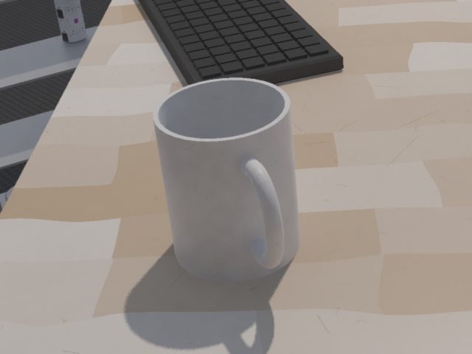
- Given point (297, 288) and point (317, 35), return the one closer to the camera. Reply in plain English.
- Point (297, 288) is closest.
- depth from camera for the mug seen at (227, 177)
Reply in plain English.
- It's about 0.50 meters away.
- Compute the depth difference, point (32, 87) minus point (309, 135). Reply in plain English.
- by 1.92 meters
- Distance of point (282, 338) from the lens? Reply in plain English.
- 0.49 meters or so.
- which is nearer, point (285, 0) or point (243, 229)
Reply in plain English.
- point (243, 229)
